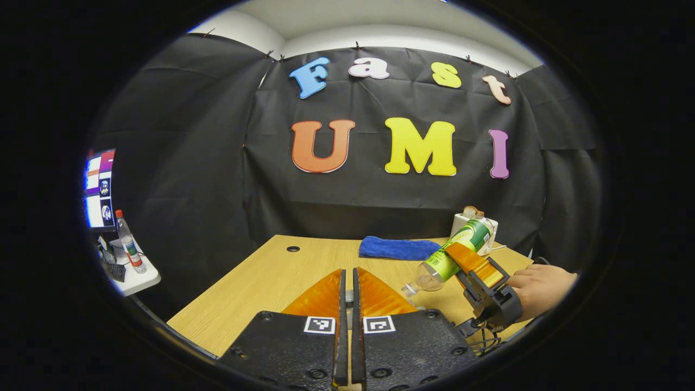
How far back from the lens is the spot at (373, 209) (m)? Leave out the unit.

0.706

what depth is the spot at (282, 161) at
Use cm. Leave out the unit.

75.5

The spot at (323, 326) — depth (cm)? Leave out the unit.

6.0

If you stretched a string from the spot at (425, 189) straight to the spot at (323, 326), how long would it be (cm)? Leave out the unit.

71.9

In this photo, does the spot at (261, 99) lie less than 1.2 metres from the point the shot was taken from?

yes

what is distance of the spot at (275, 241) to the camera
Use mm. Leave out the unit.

676

